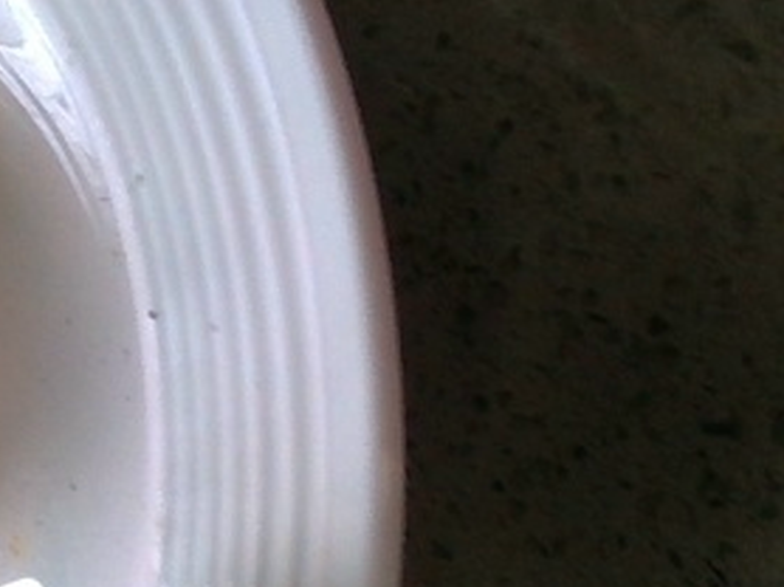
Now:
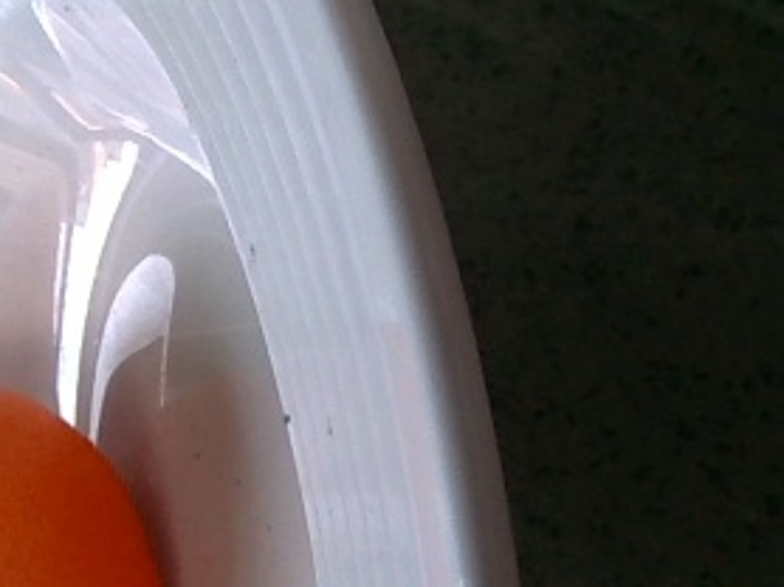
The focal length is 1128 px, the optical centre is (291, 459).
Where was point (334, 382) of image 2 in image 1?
moved
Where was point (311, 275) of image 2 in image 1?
moved
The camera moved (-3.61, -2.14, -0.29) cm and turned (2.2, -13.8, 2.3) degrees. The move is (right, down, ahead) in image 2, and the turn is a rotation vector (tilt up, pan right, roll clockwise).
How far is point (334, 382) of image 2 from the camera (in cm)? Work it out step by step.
Match in image 1: it moved, so can't triangulate
Estimated depth ≈ 7.3 cm
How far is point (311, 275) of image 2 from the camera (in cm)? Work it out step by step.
Match in image 1: it moved, so can't triangulate
Estimated depth ≈ 7.3 cm
